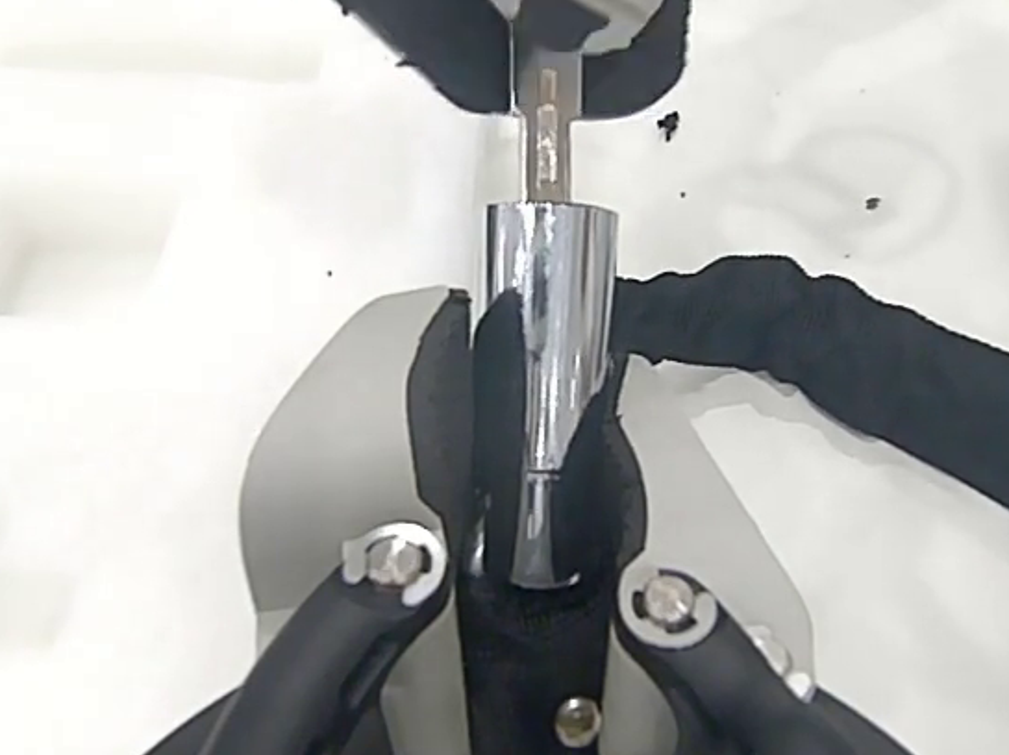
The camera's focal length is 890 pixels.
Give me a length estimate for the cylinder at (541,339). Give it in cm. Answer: 4.9
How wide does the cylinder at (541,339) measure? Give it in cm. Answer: 1.8
